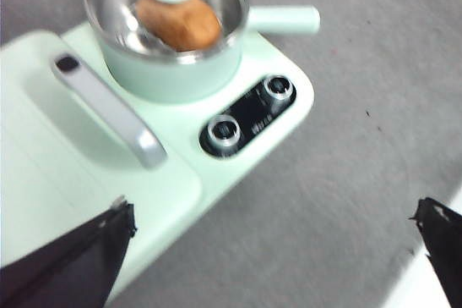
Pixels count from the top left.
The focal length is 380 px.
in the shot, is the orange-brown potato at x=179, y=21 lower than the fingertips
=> No.
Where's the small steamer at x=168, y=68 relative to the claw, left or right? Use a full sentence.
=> Relative to my fingers, the small steamer at x=168, y=68 is on my left.
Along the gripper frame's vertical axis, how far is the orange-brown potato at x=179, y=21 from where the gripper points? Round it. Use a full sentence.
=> The up/down offset of the orange-brown potato at x=179, y=21 from the tool axis, in gripper coordinates, is 3cm up.
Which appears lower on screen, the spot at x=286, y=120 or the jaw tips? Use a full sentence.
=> The jaw tips are lower in the photo.
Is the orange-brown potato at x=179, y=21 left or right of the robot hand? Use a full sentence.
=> From the hand's current position, the orange-brown potato at x=179, y=21 is to the left.
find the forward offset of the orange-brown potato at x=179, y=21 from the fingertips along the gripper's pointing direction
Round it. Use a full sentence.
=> Along the tool axis, the orange-brown potato at x=179, y=21 sits beyond the tool tip by 28cm.
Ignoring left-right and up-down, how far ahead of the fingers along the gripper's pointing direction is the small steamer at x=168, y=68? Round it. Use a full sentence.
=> The small steamer at x=168, y=68 lies ahead of the gripper tips, along the gripper axis, by 25cm.
